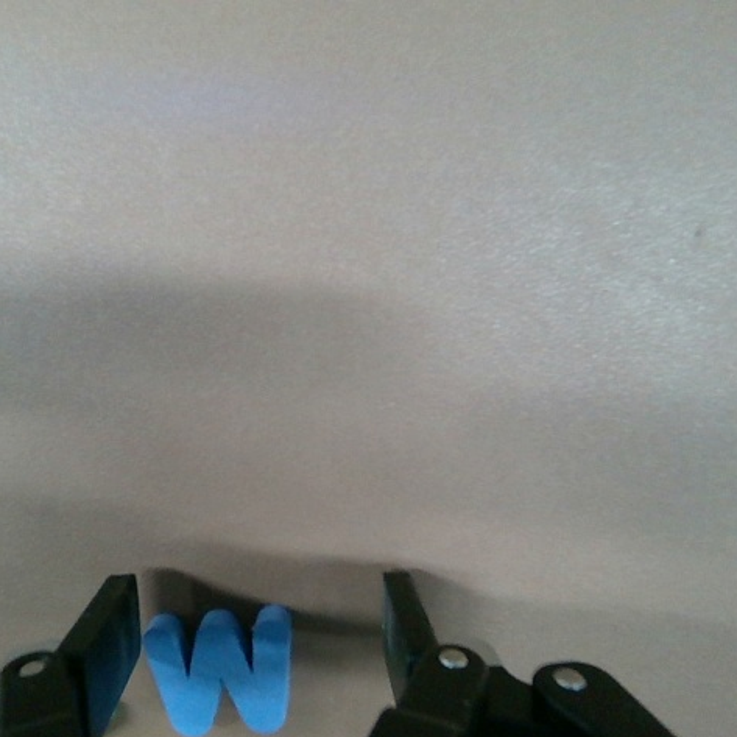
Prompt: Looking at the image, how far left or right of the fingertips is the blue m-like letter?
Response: 0.1 centimetres left

